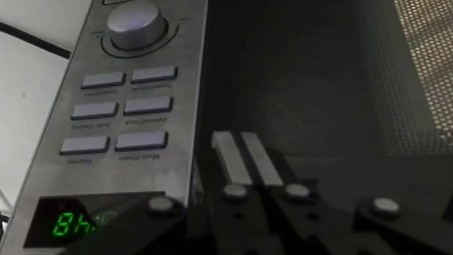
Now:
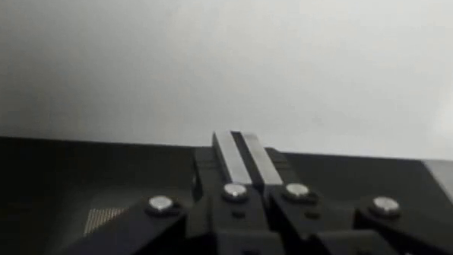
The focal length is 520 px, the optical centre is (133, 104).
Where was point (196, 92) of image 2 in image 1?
out of view
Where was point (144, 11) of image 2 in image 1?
out of view
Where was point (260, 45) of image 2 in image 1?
out of view
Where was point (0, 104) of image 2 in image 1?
out of view
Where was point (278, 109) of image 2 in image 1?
out of view
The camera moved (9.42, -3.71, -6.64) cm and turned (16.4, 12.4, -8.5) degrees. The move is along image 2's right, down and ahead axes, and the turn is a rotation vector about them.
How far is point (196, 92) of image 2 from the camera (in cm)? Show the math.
Same point in image 1: out of view, so can't triangulate
Depth: about 38.8 cm
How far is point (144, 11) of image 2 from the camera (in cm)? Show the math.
Same point in image 1: out of view, so can't triangulate
Depth: about 36.3 cm
